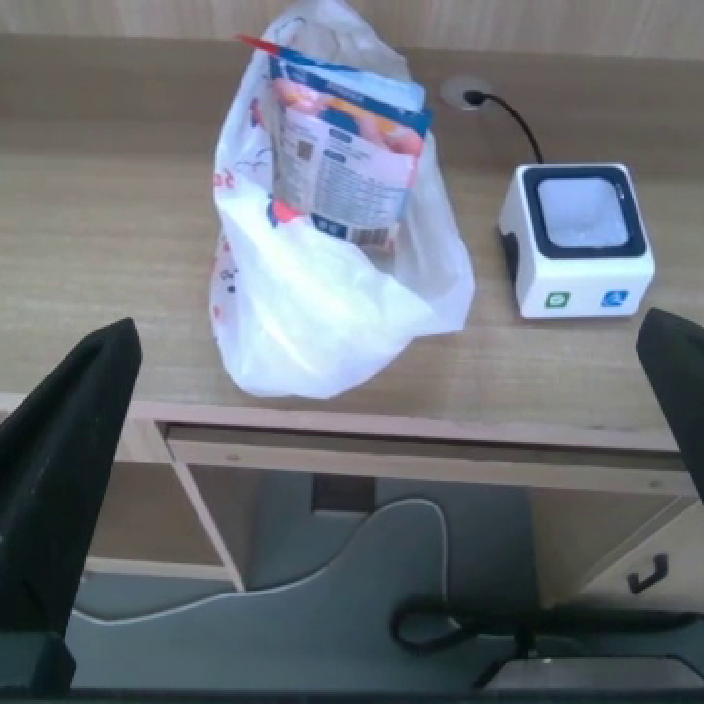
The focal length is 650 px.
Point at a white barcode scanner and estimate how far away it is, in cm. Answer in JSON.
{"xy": [575, 243], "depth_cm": 46.3}
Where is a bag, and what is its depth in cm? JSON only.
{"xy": [319, 309], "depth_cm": 37.8}
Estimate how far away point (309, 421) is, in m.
0.457
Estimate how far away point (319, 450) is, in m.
0.529
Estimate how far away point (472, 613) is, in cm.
101.6
